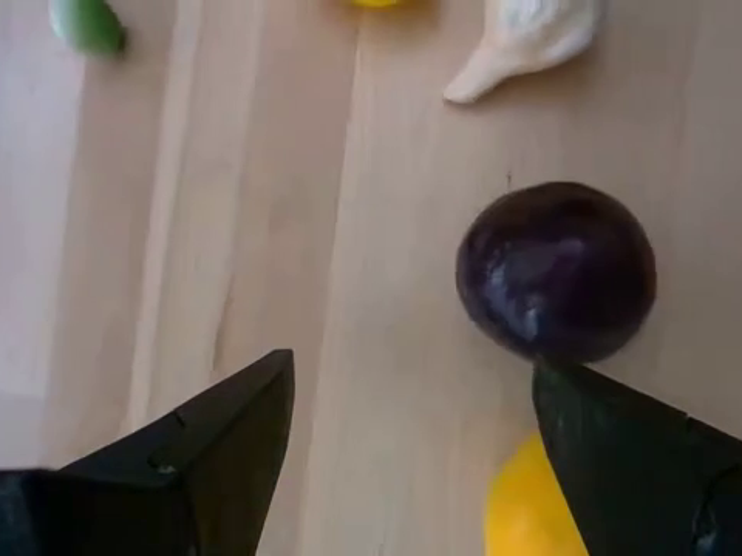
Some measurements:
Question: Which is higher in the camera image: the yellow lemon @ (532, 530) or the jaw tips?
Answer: The jaw tips

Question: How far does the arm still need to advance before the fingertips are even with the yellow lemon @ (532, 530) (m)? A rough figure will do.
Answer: 0.03 m

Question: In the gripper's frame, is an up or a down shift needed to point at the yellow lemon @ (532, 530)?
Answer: Down

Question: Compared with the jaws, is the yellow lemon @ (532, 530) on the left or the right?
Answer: Right

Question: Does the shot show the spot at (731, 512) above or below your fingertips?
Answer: Below

